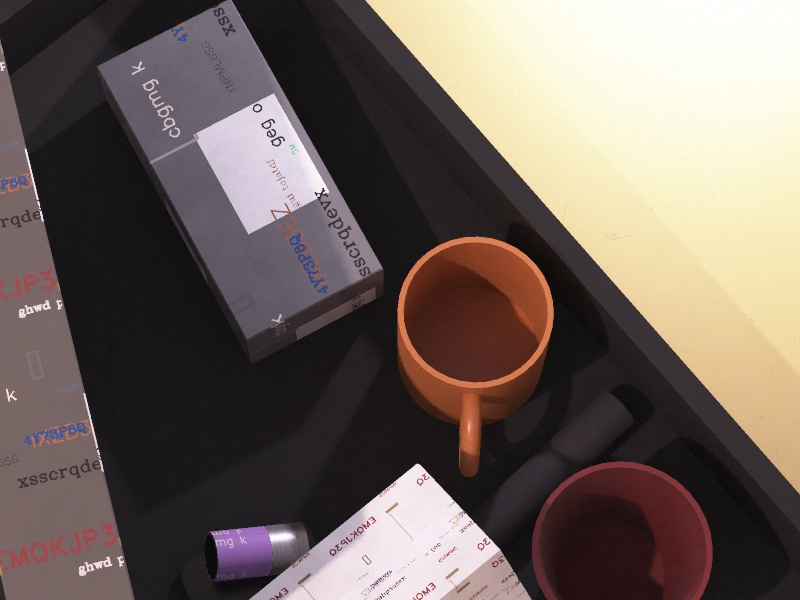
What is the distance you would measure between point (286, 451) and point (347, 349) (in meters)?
0.065

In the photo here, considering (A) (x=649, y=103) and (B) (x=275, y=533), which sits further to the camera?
(A) (x=649, y=103)

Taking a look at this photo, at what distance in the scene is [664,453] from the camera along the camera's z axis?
1.460 metres

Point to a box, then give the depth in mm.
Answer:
(241, 180), 1439 mm

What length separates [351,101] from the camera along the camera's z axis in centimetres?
150.9

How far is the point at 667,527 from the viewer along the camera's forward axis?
1.415 meters

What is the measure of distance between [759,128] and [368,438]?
279mm

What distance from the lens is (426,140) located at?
4.885 feet

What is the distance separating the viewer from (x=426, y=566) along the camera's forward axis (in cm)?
130.6

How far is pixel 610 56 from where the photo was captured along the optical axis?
4.983 ft

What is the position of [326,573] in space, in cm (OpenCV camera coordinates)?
(-3.6, 13.3, 132.5)

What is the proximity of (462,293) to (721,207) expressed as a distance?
15.2 centimetres

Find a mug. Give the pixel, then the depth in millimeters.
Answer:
(473,335), 1472 millimeters

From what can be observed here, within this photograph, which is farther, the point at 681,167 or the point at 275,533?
the point at 681,167

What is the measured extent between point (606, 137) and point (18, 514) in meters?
0.468

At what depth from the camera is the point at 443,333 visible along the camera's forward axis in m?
1.472

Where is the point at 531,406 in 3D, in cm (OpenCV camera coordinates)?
(7.1, 5.7, 146.6)

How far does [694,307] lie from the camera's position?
1.483 meters
